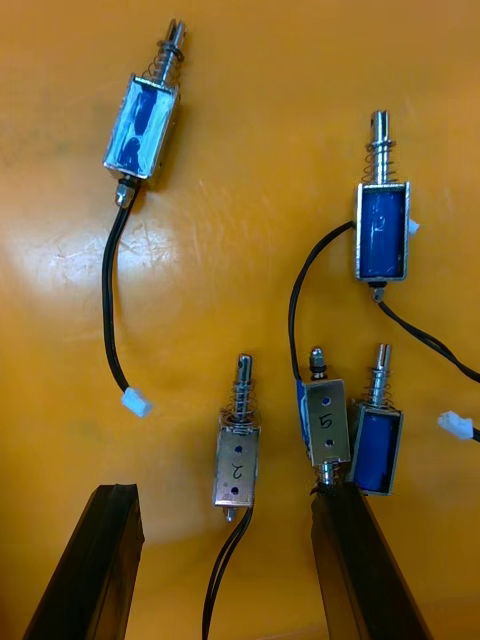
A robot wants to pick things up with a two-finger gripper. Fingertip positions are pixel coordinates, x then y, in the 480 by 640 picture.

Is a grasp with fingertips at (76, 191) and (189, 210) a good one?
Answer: Yes

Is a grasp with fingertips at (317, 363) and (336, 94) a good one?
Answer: No

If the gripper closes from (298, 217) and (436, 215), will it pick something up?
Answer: Yes

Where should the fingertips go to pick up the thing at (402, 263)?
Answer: [[312, 213], [422, 212]]

